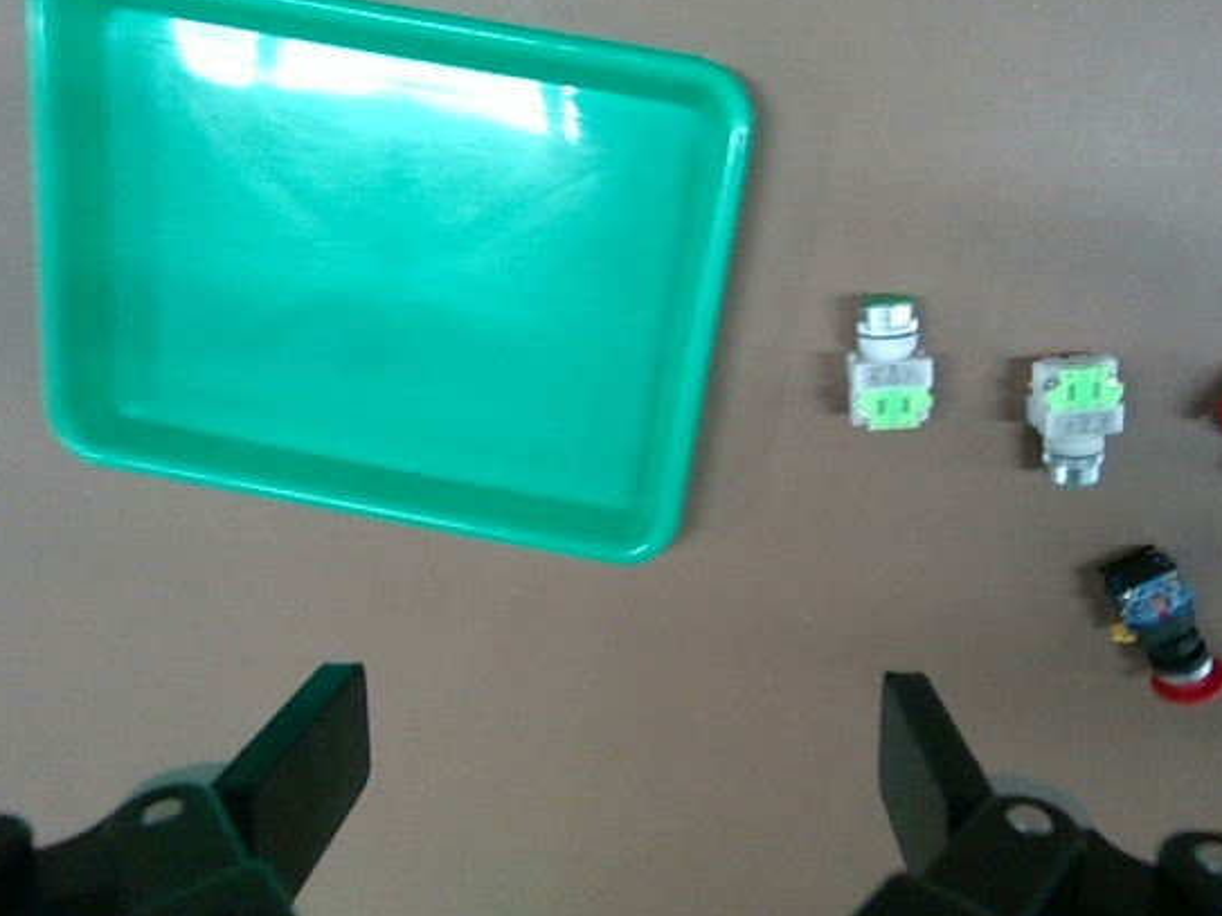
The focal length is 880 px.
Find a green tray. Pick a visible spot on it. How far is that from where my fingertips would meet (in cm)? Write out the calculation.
Where the fingertips would meet: pixel (625, 722), depth ≈ 16.4 cm
Green tray: pixel (385, 259), depth ≈ 44.3 cm
Ahead = object depth - fingertip depth = 44.3 - 16.4 = 27.9 cm
Right of the fingertips ≈ -13.9 cm
Down from the fingertips ≈ -13.0 cm
Distance = sqrt(ahead^2 + right^2 + down^2) = sqrt(27.9^2 + (-13.9)^2 + (-13.0)^2) = 33.8 cm
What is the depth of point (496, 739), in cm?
52.4
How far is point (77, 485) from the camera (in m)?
0.49
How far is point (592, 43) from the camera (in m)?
0.39
